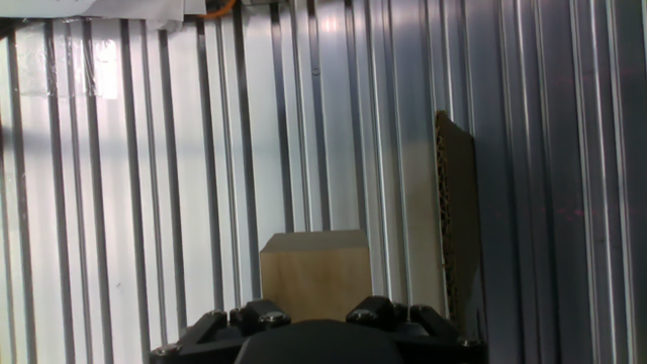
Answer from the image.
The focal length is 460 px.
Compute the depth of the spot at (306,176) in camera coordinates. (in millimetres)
491 mm
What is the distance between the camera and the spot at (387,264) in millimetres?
492 mm
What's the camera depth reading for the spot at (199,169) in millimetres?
489 mm
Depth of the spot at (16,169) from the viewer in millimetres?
485 mm
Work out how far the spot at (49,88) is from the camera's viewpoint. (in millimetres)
486 mm
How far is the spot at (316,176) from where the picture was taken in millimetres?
491 mm
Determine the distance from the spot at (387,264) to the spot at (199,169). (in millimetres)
226 mm
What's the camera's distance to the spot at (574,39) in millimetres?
494 mm
